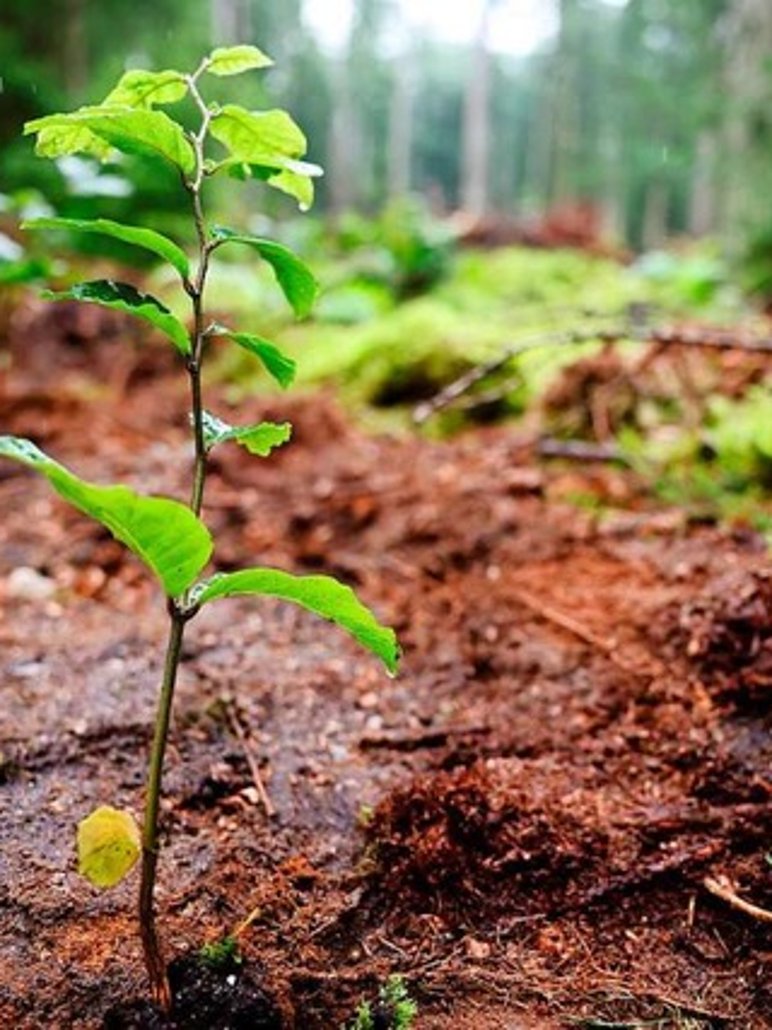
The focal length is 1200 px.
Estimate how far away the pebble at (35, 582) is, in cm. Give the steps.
Endpoints: (6, 585), (57, 585)
Actual size ~ 3.9 cm
Size in the image = 57 - 6 = 51 px
Depth = focal length * actual size / size in the image = 1200 * 3.9 / 51 = 91.8 cm
